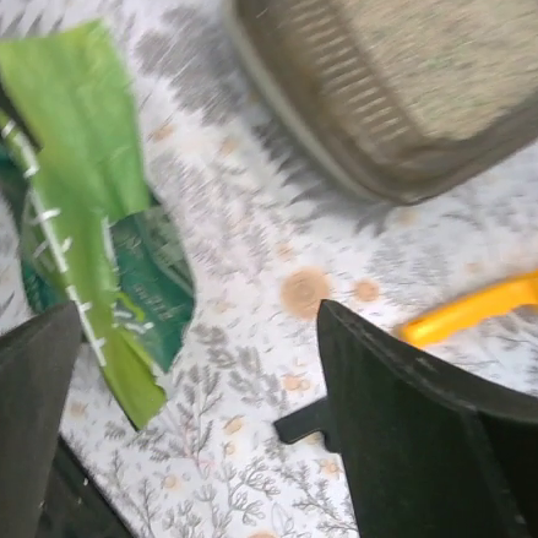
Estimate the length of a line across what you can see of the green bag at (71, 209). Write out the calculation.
True span ≈ 21.6 cm
Opposite edges: (18, 40), (141, 427)
Span in the image = √((141 − 18)² + (427 − 40)²) = 406 px
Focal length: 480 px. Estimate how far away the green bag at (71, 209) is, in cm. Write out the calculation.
Distance from the camera = focal length × true span / span in the image = 480 × 21.6 / 406 = 25.5 cm
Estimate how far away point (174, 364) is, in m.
0.41
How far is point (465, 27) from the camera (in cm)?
47.3
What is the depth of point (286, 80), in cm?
38.8
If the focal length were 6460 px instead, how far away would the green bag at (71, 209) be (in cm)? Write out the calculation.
Distance from the camera = focal length × true span / span in the image = 6460 × 21.6 / 406 = 343.7 cm
